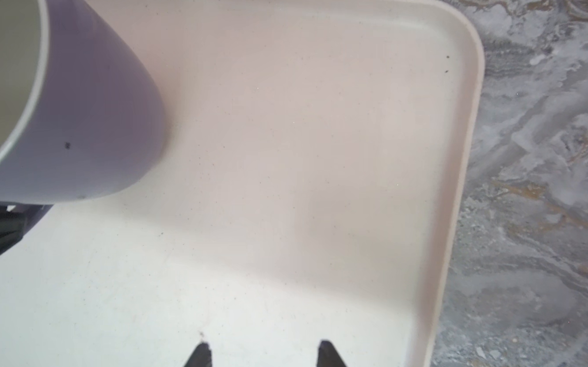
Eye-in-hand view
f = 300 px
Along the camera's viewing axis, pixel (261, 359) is 6.8 in out.
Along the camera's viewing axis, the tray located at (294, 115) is 7.0 in out.
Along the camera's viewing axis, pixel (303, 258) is 6.9 in out.
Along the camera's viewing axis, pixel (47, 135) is 3.5 in out.
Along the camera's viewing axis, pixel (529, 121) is 6.9 in out.
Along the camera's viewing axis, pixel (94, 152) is 4.5 in out.
